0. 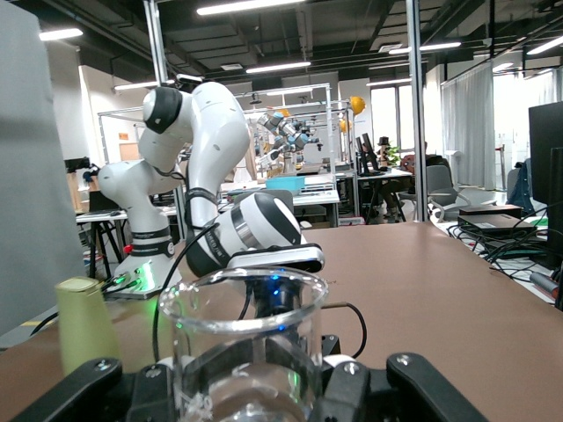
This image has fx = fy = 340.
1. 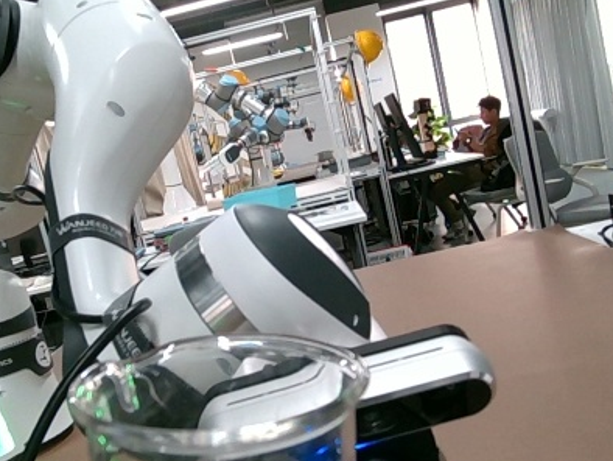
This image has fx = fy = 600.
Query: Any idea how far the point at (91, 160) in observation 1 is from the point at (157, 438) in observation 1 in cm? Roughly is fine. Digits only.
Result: 43
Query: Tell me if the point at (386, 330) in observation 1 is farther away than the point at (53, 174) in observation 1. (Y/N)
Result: Y.
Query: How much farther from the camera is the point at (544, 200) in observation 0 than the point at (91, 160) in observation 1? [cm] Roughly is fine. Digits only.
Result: 59
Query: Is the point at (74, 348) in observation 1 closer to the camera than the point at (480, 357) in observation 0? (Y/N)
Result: Y.
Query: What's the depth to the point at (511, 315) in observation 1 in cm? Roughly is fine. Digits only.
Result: 92
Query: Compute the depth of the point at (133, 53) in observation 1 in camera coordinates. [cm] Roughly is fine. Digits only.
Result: 50
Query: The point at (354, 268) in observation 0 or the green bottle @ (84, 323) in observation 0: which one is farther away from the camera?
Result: point at (354, 268) in observation 0
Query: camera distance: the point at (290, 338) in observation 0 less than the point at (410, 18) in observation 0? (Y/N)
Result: Y.
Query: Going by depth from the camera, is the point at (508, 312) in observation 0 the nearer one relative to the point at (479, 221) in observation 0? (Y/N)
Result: Y.
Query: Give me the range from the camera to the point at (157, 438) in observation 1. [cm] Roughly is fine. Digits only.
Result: 9
